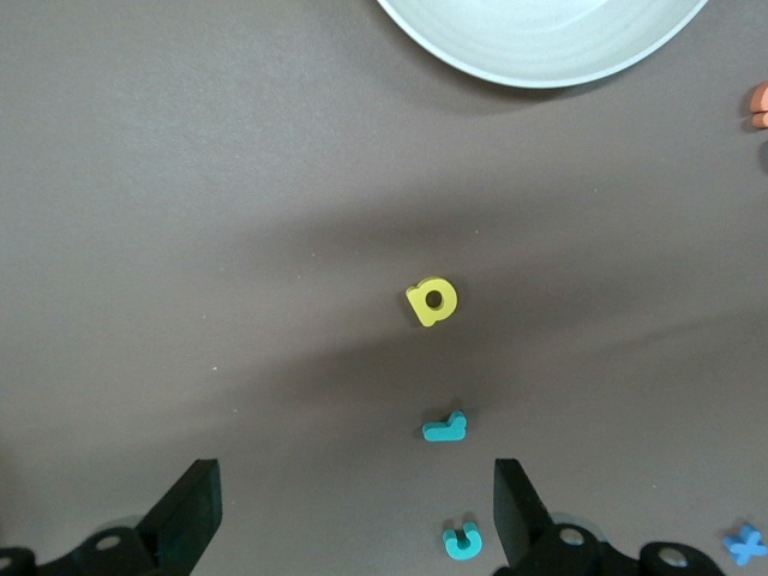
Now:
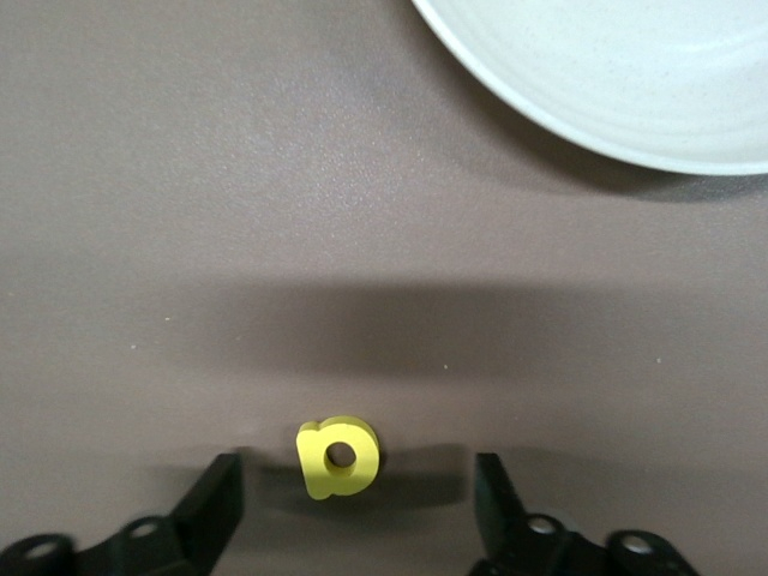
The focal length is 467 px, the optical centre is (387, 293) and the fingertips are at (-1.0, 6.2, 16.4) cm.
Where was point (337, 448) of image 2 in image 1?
[431, 296]
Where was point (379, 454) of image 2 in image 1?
[455, 291]
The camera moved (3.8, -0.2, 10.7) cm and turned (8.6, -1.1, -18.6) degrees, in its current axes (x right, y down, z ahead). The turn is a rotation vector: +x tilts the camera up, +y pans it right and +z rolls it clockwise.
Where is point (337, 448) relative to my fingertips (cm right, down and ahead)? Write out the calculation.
Match in image 1: (431, 296)
Lens distortion: small
Without the rotation = (431, 296) rotated by (-8.6, 1.1, 18.6) degrees = (426, 381)
Disparity in x = 426 − 337 = 89 px
Pixels from centre = 426 − 387 = 39 px
Depth = (focal length × move right − pixels from centre × move ahead) / disparity = (467 × 3.8 − 39 × 10.7) / 89 = (1774.6 − 417.3) / 89 = 1357.3 / 89 = 15.3 cm
Right of the camera = (x − centre x) × depth / focal length = (337 − 387) × 15.3 / 467 = -1.6 cm
Down from the camera = (y − centre y) × depth / focal length = (448 − 293) × 15.3 / 467 = 5.1 cm
Offset = (right, down, depth) − fingertips = (-1.6, 5.1, 15.3) − (-1.0, 6.2, 16.4) = (-0.6, -1.1, -1.1) cm
Between the fingers? maybe
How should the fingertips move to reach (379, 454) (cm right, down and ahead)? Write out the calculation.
Match in image 1: (455, 291)
Lens distortion: small
Without the rotation = (455, 291) rotated by (-8.6, 1.1, 18.6) degrees = (451, 384)
Disparity in x = 451 − 379 = 72 px
Pixels from centre = 451 − 387 = 64 px
Depth = (focal length × move right − pixels from centre × move ahead) / disparity = (467 × 3.8 − 64 × 10.7) / 72 = (1774.6 − 684.8) / 72 = 1089.8 / 72 = 15.1 cm
Right of the camera = (x − centre x) × depth / focal length = (379 − 387) × 15.1 / 467 = -0.3 cm
Down from the camera = (y − centre y) × depth / focal length = (454 − 293) × 15.1 / 467 = 5.2 cm
Offset = (right, down, depth) − fingertips = (-0.3, 5.2, 15.1) − (-1.0, 6.2, 16.4) = (0.7, -1.0, -1.3) cm
Between the fingers? maybe
